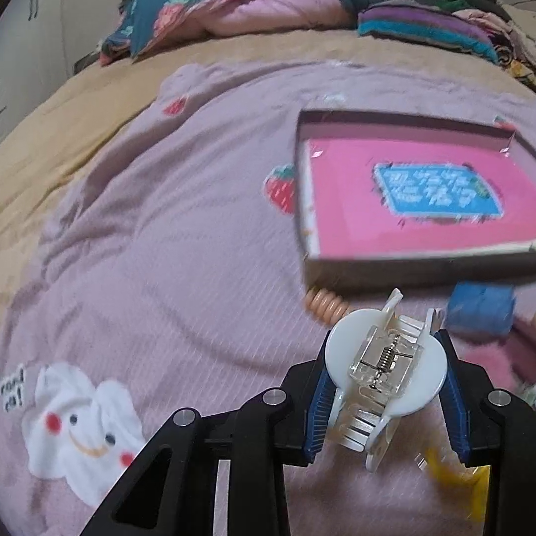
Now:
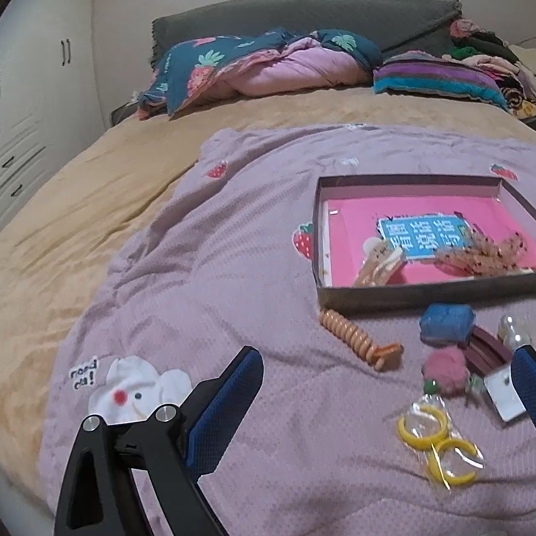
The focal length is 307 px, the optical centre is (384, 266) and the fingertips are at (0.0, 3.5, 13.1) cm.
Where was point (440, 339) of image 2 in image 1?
[472, 332]
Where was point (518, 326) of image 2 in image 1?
out of view
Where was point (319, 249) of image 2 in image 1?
[302, 202]
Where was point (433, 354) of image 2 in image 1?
[471, 357]
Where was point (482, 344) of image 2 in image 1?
[523, 340]
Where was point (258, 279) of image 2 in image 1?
[217, 242]
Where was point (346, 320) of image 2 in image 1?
[345, 304]
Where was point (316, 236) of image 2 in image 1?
[298, 184]
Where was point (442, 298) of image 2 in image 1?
[465, 275]
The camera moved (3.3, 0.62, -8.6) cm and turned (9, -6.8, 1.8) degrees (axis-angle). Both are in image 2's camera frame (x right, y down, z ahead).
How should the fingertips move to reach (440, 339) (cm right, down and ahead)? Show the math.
In image 1: (472, 332)
Lens distortion: small
With the camera's turn undone = (472, 332) rotated by (-9, 6.8, -1.8) degrees = (522, 385)
Parallax in x = 522 - 440 = 82 px
Pixels from centre = 522 - 384 = 138 px
Depth = (focal length * move right - pixels from centre * move ahead) / parallax = (307 * 3.3 - 138 * (-8.6)) / 82 = (1013.1 - (-1186.8)) / 82 = 2199.9 / 82 = 26.8 cm
Right of the camera ≈ 5.0 cm
Down from the camera ≈ 6.6 cm
From the fingertips = (right, down, depth) - fingertips = (5.0, 6.6, 26.8) - (0.0, 3.5, 13.1) = (5.0, 3.1, 13.7) cm
Between the fingers? no
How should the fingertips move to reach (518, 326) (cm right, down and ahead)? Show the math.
In image 1: out of view, so can't triangulate
Estimated depth ≈ 25.9 cm
Right of the camera ≈ 12.3 cm
Down from the camera ≈ 5.5 cm
From the fingertips = (right, down, depth) - fingertips = (12.3, 5.5, 25.9) - (0.0, 3.5, 13.1) = (12.3, 2.0, 12.8) cm
Between the fingers? no
